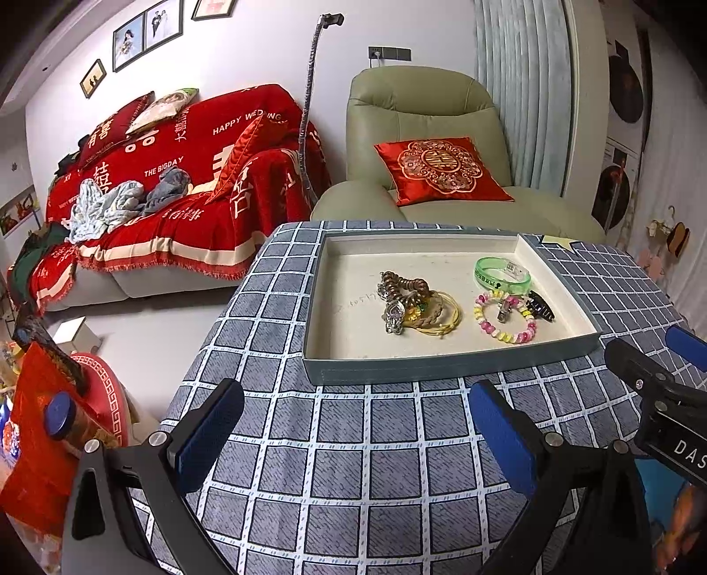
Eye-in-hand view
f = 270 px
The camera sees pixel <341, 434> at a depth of 18.3 cm.
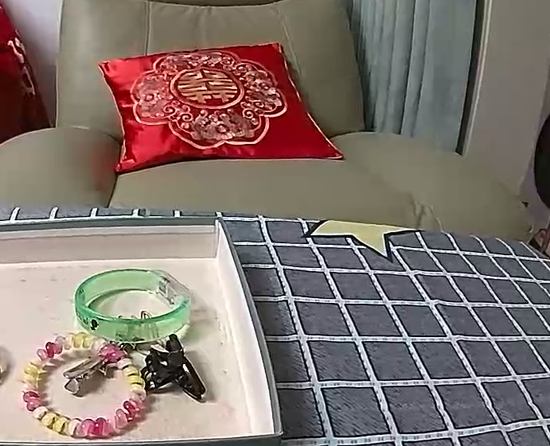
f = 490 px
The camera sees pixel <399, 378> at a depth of 29.1 cm.
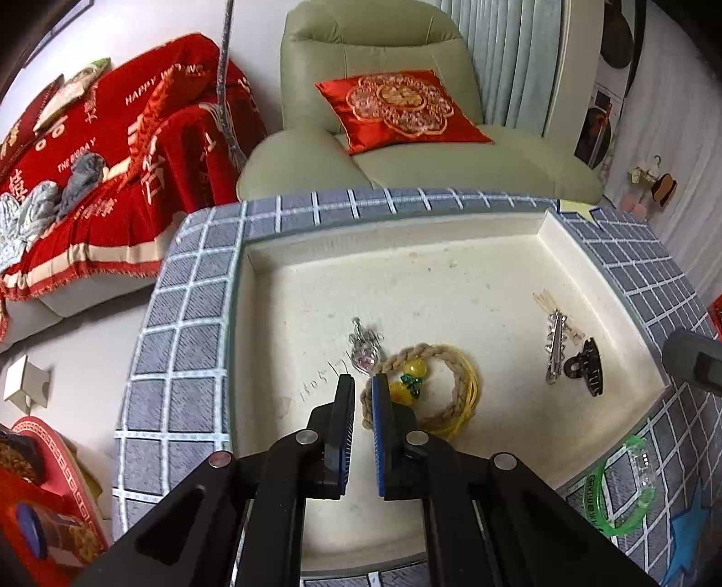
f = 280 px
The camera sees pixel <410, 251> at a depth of 22.9 cm.
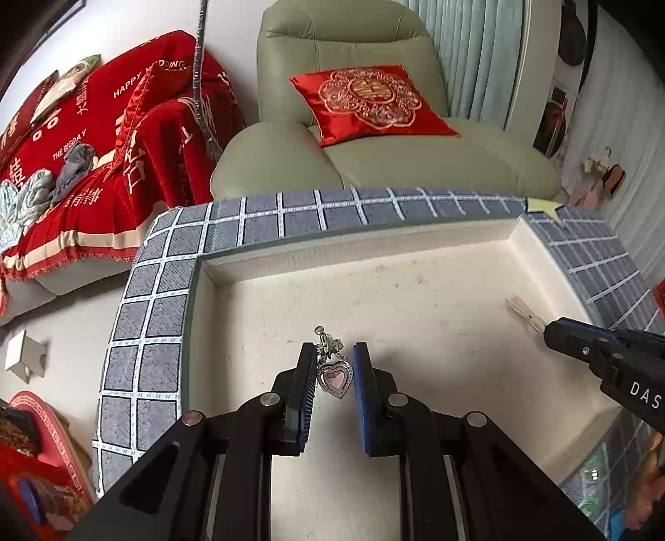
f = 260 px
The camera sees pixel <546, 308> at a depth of 17.2 cm.
